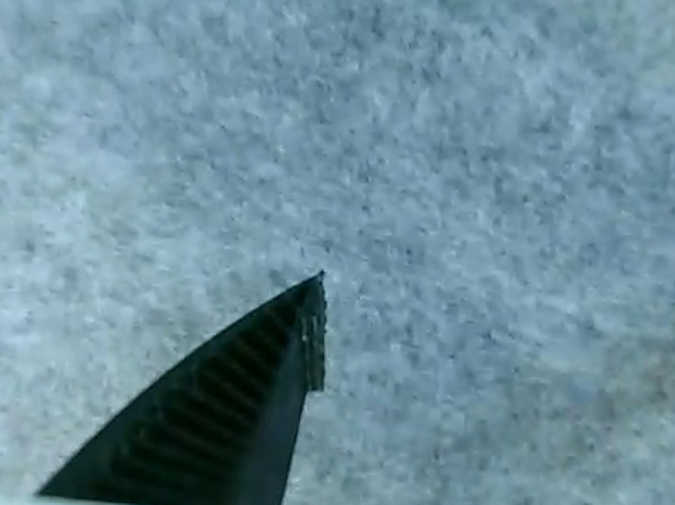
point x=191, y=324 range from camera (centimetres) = 16.0
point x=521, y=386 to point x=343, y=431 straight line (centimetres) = 4.0
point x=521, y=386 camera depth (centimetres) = 15.0
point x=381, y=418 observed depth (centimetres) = 15.7
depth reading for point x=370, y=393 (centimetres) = 15.6
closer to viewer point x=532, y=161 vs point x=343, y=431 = point x=532, y=161
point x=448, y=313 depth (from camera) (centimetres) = 14.9
